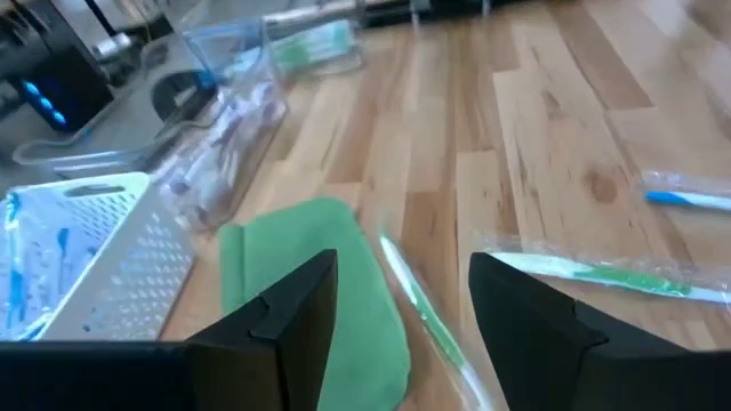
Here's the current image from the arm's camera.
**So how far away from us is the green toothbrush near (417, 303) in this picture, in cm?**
~24.7 centimetres

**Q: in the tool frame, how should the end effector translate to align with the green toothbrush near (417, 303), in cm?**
2.3 centimetres to the right and 8.8 centimetres down

